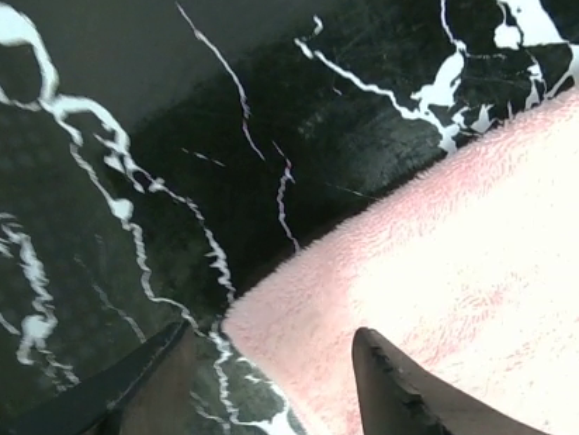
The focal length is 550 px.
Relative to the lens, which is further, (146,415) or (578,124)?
(578,124)

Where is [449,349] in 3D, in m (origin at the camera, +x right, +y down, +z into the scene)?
(0.053, 0.044, 0.179)

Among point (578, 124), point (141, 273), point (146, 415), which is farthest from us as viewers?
point (141, 273)

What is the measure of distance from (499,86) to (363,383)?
0.102 metres

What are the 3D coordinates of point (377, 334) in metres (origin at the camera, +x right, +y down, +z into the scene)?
(0.022, 0.030, 0.137)

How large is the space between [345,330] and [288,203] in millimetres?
46

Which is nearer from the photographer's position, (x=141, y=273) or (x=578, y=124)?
(x=578, y=124)

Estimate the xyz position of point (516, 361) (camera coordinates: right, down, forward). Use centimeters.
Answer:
(7.6, 4.8, 17.9)

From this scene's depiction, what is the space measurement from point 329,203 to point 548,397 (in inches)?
3.88

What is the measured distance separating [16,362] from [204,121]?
114 millimetres

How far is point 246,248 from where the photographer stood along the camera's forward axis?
18.7 cm

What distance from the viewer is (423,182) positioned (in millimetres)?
174

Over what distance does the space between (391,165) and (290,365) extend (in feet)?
0.243

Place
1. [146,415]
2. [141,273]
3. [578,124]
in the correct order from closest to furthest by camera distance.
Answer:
[146,415] < [578,124] < [141,273]

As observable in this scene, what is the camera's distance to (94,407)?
0.275ft

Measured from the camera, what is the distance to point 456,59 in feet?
0.573

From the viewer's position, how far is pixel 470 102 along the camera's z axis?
0.176 meters

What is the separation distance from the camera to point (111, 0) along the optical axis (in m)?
0.178

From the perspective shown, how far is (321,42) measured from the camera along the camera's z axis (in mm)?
176

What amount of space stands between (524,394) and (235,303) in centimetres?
10.2

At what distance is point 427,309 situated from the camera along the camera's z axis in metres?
0.177

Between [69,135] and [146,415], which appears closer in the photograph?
[146,415]

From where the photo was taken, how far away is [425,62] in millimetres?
175
